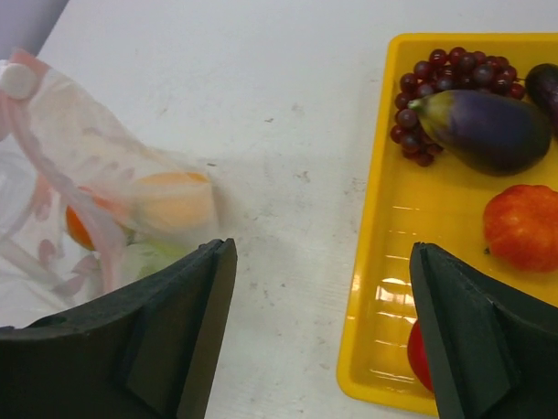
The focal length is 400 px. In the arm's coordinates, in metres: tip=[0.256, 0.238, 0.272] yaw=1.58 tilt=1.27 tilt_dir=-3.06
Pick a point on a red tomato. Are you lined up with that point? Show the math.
Red tomato: at (416, 368)
Where the gripper would land if lowered straight down: (384, 317)
Offset right in the image ≈ 0.029 m
Offset up in the image ≈ -0.045 m
Image right, in the arm's axes = (cos(yaw), sin(yaw)) = (cos(1.58), sin(1.58)) = (-0.009, 1.000)
Image up, in the arm's axes = (-sin(yaw), cos(yaw)) = (-1.000, -0.009)
Move = offset right * image right + offset up * image up = 0.029 * (-0.009, 1.000) + (-0.045) * (-1.000, -0.009) = (0.045, 0.029) m
New position = tip + move = (0.256, 0.238) + (0.045, 0.029) = (0.301, 0.267) m
Length of the move = sqrt(0.045^2 + 0.029^2) = 0.054 m
Lined up (within 0.02 m)? 0.054 >= 0.02, so no
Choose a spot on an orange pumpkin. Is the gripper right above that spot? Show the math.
Orange pumpkin: at (530, 218)
Where the gripper would land if lowered straight down: (384, 317)
Offset right in the image ≈ 0.132 m
Offset up in the image ≈ 0.072 m
Image right, in the arm's axes = (cos(yaw), sin(yaw)) = (cos(1.58), sin(1.58)) = (-0.009, 1.000)
Image up, in the arm's axes = (-sin(yaw), cos(yaw)) = (-1.000, -0.009)
Move = offset right * image right + offset up * image up = 0.132 * (-0.009, 1.000) + 0.072 * (-1.000, -0.009) = (-0.073, 0.131) m
New position = tip + move = (0.256, 0.238) + (-0.073, 0.131) = (0.183, 0.369) m
Length of the move = sqrt((-0.073)^2 + 0.131^2) = 0.150 m
Lined up (within 0.02 m)? 0.150 >= 0.02, so no
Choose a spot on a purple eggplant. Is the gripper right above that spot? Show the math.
Purple eggplant: at (553, 91)
Where the gripper would land if lowered straight down: (384, 317)
Offset right in the image ≈ 0.186 m
Offset up in the image ≈ 0.212 m
Image right, in the arm's axes = (cos(yaw), sin(yaw)) = (cos(1.58), sin(1.58)) = (-0.009, 1.000)
Image up, in the arm's axes = (-sin(yaw), cos(yaw)) = (-1.000, -0.009)
Move = offset right * image right + offset up * image up = 0.186 * (-0.009, 1.000) + 0.212 * (-1.000, -0.009) = (-0.214, 0.184) m
New position = tip + move = (0.256, 0.238) + (-0.214, 0.184) = (0.042, 0.422) m
Length of the move = sqrt((-0.214)^2 + 0.184^2) = 0.282 m
Lined up (within 0.02 m)? 0.282 >= 0.02, so no
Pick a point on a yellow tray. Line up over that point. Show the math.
Yellow tray: at (424, 201)
Where the gripper would land if lowered straight down: (384, 317)
Offset right in the image ≈ 0.049 m
Offset up in the image ≈ 0.119 m
Image right, in the arm's axes = (cos(yaw), sin(yaw)) = (cos(1.58), sin(1.58)) = (-0.009, 1.000)
Image up, in the arm's axes = (-sin(yaw), cos(yaw)) = (-1.000, -0.009)
Move = offset right * image right + offset up * image up = 0.049 * (-0.009, 1.000) + 0.119 * (-1.000, -0.009) = (-0.119, 0.048) m
New position = tip + move = (0.256, 0.238) + (-0.119, 0.048) = (0.137, 0.286) m
Length of the move = sqrt((-0.119)^2 + 0.048^2) = 0.128 m
Lined up already (within 0.02 m)? 0.128 >= 0.02, so no
